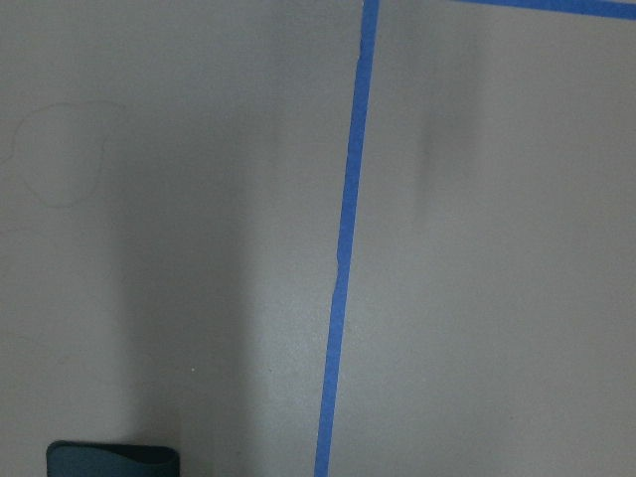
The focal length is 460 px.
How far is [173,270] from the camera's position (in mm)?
317

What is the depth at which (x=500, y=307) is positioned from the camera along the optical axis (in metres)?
0.32

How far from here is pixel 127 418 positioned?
33.2cm

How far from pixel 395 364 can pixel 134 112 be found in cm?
24.7

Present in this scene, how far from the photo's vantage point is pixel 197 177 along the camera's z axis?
308 mm

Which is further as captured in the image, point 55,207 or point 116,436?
point 116,436

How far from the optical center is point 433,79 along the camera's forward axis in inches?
11.77

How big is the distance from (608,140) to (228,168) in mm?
255

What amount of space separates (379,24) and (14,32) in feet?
0.77

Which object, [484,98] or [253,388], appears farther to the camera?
[253,388]

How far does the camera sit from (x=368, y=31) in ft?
0.97

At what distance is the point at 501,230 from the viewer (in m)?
0.31

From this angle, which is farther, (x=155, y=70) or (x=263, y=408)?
(x=263, y=408)

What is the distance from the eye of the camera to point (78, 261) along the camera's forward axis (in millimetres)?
316

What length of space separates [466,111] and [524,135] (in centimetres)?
4.2

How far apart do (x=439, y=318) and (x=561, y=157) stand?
0.14m

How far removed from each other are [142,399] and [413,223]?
23.1 cm

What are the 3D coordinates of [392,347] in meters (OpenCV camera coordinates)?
(0.052, 0.078, 0.324)

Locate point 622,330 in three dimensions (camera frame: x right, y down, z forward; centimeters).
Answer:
(21.5, 6.6, 32.3)

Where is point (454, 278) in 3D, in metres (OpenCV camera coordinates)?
(0.094, 0.029, 0.317)

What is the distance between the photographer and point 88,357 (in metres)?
0.33
